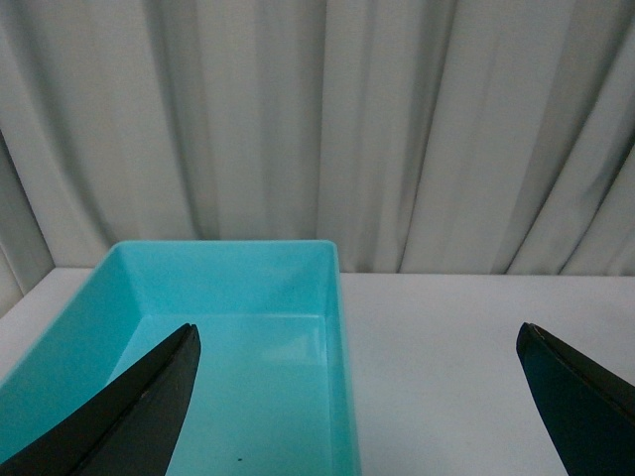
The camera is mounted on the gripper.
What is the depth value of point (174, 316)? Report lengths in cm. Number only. 47.2
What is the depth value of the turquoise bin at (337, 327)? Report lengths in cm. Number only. 33.0
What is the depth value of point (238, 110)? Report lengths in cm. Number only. 41.8
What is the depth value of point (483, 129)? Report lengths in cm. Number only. 43.6
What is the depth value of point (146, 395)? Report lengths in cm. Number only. 7.4
